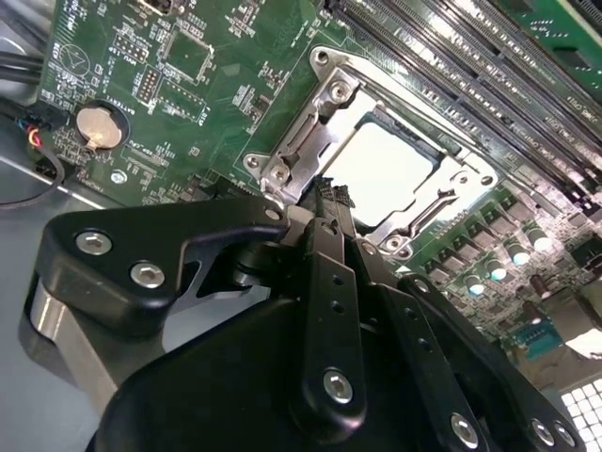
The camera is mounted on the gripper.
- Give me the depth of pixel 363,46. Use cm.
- 14.2 centimetres
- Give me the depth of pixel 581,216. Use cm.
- 18.0 centimetres
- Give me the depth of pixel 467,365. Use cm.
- 9.6 centimetres
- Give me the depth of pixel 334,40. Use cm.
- 14.2 centimetres
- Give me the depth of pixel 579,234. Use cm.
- 18.7 centimetres
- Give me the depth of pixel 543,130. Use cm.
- 15.6 centimetres
